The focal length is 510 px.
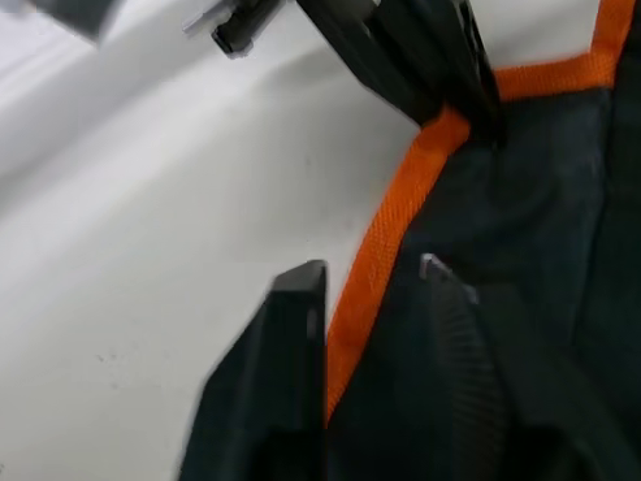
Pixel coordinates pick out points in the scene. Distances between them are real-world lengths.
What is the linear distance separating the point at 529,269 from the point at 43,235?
18.0 cm

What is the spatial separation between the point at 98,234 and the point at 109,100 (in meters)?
0.084

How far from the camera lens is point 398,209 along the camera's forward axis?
0.123 m

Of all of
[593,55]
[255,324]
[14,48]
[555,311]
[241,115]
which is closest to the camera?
[255,324]

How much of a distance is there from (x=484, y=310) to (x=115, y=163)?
18.4 centimetres

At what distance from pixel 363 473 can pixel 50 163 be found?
0.205 meters

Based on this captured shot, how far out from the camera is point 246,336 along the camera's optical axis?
0.220 feet

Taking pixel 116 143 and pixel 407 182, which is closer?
pixel 407 182

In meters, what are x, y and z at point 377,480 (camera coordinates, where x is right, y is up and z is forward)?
(0.010, -0.041, 0.088)

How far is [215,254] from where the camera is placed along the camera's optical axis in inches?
6.47

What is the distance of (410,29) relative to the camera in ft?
0.420

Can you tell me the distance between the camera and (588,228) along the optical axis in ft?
0.357

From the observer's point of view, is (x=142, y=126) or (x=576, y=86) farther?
(x=142, y=126)

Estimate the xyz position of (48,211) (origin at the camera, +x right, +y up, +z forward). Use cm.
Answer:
(-11.2, 1.2, 21.1)

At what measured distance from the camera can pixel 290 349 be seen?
63 millimetres

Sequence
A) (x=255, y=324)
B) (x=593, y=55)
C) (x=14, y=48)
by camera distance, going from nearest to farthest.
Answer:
1. (x=255, y=324)
2. (x=593, y=55)
3. (x=14, y=48)

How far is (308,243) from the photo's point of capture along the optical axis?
0.503 ft

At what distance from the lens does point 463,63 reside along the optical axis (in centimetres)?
12.8

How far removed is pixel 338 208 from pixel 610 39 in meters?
0.084

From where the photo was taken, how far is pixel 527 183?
0.118m

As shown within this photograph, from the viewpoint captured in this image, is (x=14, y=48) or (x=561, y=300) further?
(x=14, y=48)

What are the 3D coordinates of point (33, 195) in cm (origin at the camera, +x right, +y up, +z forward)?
(-12.4, 1.9, 22.1)

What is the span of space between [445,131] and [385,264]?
4.4cm
